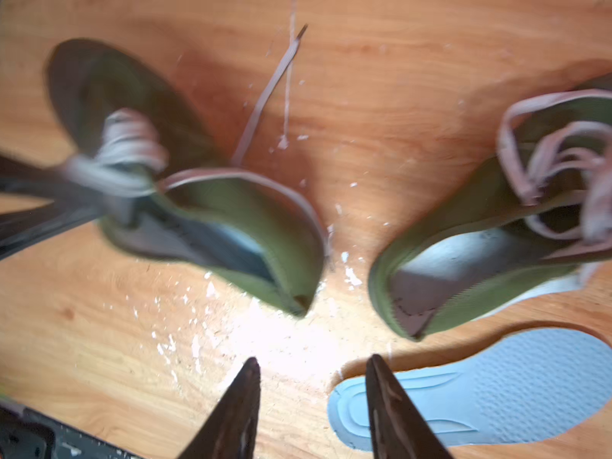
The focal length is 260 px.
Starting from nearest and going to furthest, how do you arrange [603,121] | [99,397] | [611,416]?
[603,121] < [611,416] < [99,397]

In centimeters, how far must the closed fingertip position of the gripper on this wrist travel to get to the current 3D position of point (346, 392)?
18.1

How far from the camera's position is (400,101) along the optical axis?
24.3 centimetres

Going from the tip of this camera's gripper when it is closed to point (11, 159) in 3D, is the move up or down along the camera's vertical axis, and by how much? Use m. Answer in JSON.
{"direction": "up", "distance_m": 0.082}

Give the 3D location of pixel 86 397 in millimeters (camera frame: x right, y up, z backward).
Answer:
(-251, -180, -308)

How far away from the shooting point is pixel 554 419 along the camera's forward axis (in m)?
0.214

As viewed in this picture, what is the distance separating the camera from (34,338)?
32.3 cm

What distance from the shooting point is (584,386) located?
0.691 ft

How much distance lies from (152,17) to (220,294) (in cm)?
30.3

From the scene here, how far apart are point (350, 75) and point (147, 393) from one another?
1.256 feet

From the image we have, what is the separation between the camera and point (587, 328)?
214mm

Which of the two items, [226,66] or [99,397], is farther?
[99,397]

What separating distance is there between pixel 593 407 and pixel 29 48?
2.273 ft

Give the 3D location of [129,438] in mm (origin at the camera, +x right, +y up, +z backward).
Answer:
(-195, -216, -297)

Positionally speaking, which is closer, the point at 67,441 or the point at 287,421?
the point at 287,421

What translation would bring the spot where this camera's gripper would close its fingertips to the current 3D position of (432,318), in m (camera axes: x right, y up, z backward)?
(0.085, -0.010, -0.083)

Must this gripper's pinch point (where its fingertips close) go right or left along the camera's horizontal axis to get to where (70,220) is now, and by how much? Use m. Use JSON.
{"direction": "left", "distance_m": 0.144}

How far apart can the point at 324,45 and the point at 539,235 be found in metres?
0.243

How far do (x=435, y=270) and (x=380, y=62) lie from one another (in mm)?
193

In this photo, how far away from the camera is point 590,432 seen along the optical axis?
21.4cm

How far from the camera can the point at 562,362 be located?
8.43 inches

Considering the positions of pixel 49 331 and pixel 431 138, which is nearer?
pixel 431 138

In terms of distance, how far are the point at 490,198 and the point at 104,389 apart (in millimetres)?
423

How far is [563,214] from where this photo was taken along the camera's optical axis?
6.19 inches

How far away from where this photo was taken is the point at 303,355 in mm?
261

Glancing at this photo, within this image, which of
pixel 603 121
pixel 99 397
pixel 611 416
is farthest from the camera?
pixel 99 397

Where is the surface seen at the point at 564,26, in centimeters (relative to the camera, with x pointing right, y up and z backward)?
(23.1, 16.8, -21.6)
